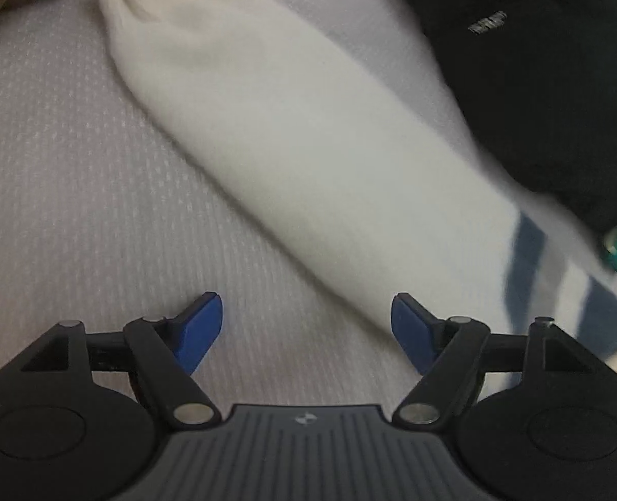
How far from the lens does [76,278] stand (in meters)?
0.137

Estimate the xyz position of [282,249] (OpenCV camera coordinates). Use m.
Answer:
(-0.013, 0.000, 0.187)

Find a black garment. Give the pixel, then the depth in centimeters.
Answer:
[533,43], 23.8 centimeters

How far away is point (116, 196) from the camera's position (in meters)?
0.153

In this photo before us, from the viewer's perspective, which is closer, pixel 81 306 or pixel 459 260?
pixel 81 306

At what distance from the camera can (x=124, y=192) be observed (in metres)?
0.155

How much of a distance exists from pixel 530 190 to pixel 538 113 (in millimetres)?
90

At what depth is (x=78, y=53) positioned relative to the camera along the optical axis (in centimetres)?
15.6

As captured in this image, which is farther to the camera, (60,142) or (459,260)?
(459,260)

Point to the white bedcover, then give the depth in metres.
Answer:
(27,176), 0.133 metres

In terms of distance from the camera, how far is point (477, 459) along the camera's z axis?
0.050m

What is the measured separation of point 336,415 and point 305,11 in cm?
27.1

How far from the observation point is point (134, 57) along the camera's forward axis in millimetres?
164

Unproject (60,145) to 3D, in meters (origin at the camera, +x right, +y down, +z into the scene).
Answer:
(-0.114, -0.045, 0.144)

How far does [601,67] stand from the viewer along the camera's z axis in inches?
8.79

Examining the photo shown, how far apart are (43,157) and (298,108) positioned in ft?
0.443

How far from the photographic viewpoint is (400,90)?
26.2cm

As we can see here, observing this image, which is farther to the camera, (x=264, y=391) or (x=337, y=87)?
(x=337, y=87)

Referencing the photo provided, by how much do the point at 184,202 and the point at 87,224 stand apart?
1.84 inches
